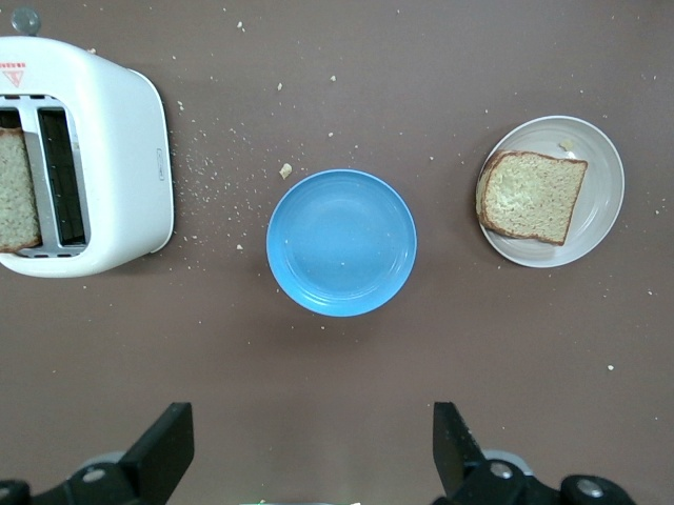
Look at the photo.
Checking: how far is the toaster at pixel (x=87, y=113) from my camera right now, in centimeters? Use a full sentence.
From where the picture was taken, the toaster at pixel (x=87, y=113) is about 36.7 centimeters away.
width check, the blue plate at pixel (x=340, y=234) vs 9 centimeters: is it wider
Yep
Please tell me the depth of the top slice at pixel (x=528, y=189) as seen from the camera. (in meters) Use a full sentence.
In camera coordinates, the top slice at pixel (x=528, y=189) has a depth of 0.516 meters.
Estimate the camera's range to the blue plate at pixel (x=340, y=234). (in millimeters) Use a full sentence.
The blue plate at pixel (x=340, y=234) has a depth from the camera of 554 millimeters.
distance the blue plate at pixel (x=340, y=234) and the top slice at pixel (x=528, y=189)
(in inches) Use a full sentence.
The 3D distance between the blue plate at pixel (x=340, y=234) and the top slice at pixel (x=528, y=189) comes to 9.7 inches.
